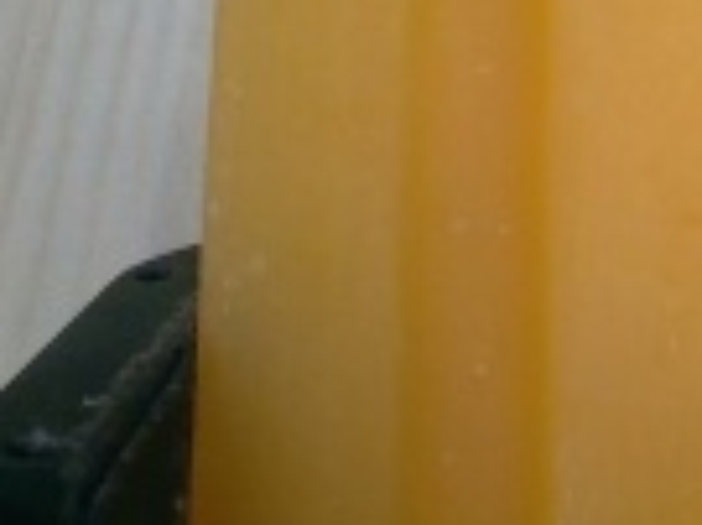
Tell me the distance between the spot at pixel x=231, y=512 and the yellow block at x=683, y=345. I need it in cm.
Around 3.1 centimetres.
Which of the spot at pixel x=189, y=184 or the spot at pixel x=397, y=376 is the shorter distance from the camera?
The spot at pixel x=397, y=376.
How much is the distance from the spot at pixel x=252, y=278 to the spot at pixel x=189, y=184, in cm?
Around 10.2 centimetres.
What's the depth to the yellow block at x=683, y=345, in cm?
Around 7.1 centimetres.
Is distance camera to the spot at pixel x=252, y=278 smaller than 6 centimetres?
No.
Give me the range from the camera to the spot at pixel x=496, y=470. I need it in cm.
Around 7.3 centimetres.
